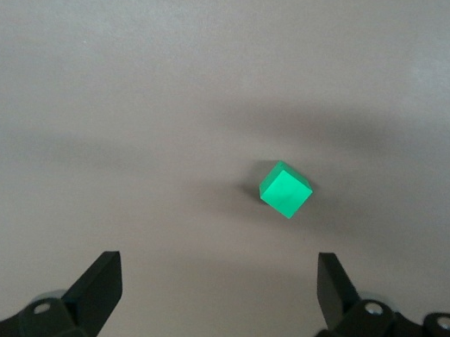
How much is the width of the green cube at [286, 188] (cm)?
4.2

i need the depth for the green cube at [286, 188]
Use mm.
294

